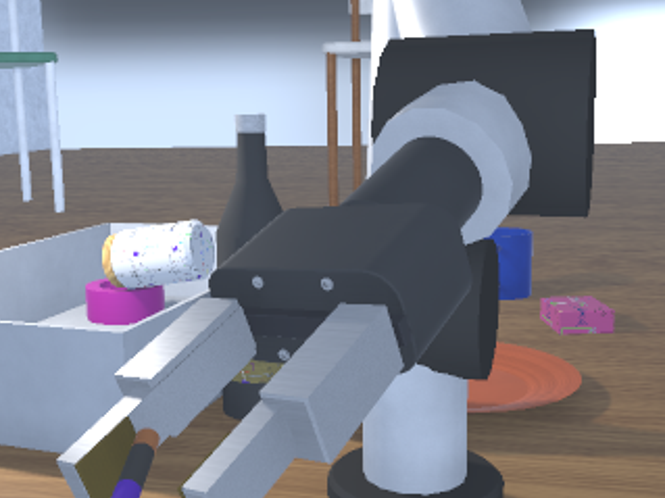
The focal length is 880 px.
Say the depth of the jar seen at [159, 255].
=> The camera is 118.7cm from the jar seen at [159, 255].
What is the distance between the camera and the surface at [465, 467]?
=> Estimated at 66.0cm.
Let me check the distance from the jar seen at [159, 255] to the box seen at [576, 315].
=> ~56.0cm
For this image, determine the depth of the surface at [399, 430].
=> The surface at [399, 430] sits about 62.5cm away.
